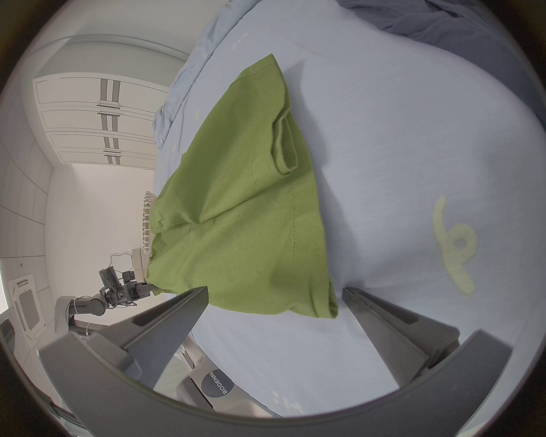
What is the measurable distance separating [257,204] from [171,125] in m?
0.87

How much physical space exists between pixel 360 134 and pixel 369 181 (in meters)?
0.03

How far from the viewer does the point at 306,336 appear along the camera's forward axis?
0.09 meters

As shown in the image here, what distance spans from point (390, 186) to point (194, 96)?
0.55 meters

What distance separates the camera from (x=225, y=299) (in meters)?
0.14

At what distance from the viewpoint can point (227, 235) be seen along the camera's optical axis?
137 mm

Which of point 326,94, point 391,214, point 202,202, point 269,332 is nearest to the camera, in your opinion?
point 391,214

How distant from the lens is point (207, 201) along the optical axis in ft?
0.53

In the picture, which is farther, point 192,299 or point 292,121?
point 292,121

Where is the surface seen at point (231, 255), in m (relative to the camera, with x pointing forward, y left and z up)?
(0.134, 0.038, -0.035)

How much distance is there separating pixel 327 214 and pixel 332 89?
92 millimetres

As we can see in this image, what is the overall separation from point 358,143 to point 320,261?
0.07 m

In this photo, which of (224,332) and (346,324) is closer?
(346,324)

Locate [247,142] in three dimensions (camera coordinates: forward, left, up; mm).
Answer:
(125, 23, 70)

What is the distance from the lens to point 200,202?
16.4 centimetres

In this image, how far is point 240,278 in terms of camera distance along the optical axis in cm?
12.7

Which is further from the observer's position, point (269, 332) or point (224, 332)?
point (224, 332)

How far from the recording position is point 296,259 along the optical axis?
9.4 cm

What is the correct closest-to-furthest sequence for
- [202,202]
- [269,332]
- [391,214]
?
[391,214]
[269,332]
[202,202]

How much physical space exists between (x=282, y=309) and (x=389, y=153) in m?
0.12

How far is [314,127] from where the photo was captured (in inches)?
3.69

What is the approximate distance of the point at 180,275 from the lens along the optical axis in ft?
0.71

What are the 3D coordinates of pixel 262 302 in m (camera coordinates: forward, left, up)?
(0.108, 0.008, -0.067)
